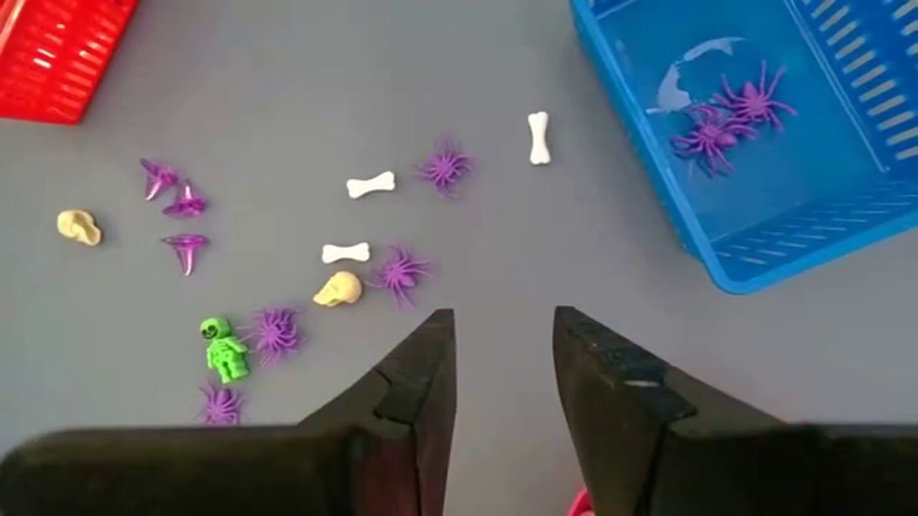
Fill the blank with left or right so the sentence is correct for the camera view: 'The gripper is not to the ___ of the skull located at (337, 291).' Left.
Taking min over x of the image's centre point and the green skeleton located at (223, 349), which would be picked, the centre or the object? The object.
